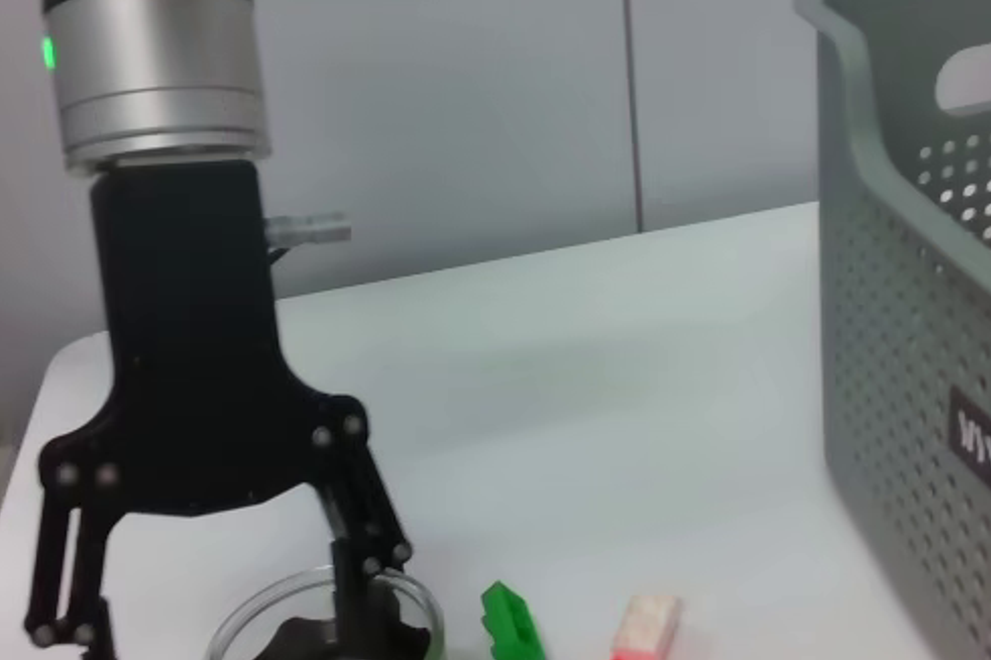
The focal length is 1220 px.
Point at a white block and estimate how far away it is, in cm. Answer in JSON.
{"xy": [644, 638], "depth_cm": 42.1}
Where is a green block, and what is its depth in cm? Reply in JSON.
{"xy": [517, 648], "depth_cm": 42.3}
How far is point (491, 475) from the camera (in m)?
0.53
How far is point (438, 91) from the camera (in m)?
0.68
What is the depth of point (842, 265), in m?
0.42
